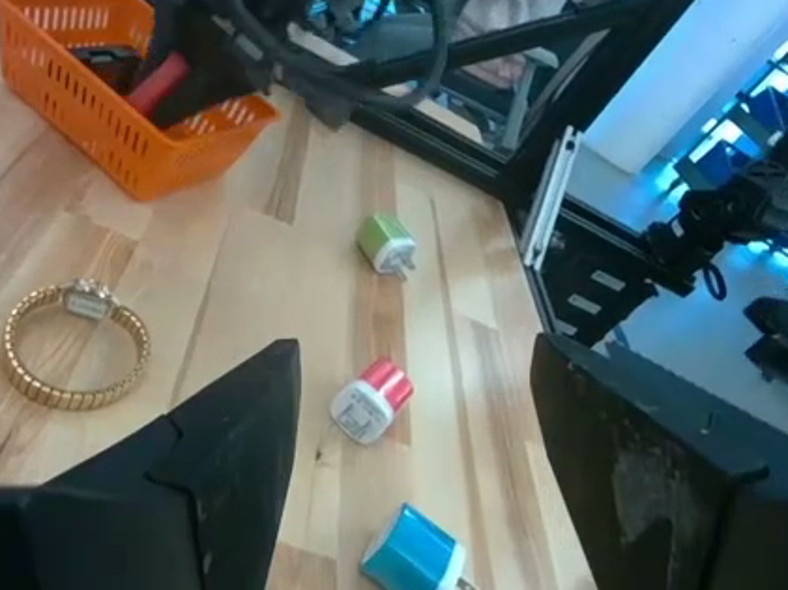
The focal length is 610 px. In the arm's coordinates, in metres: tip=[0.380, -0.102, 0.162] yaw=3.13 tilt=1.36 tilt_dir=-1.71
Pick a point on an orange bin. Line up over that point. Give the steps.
Orange bin: at (160, 158)
Spot straight below the gripper: below the picture
Offset right in the picture ≈ -0.078 m
Offset up in the picture ≈ 0.228 m
Picture right, in the arm's axes = (cos(yaw), sin(yaw)) = (cos(3.13), sin(3.13)) = (-1.000, 0.012)
Picture up, in the arm's axes = (-sin(yaw), cos(yaw)) = (-0.012, -1.000)
Move = offset right * picture right + offset up * picture up = -0.078 * (-1.000, 0.012) + 0.228 * (-0.012, -1.000) = (0.075, -0.229) m
New position = tip + move = (0.380, -0.102) + (0.075, -0.229) = (0.455, -0.331) m
Length of the move = sqrt(0.075^2 + (-0.229)^2) = 0.241 m
Lined up already (within 0.02 m)? 0.241 >= 0.02, so no
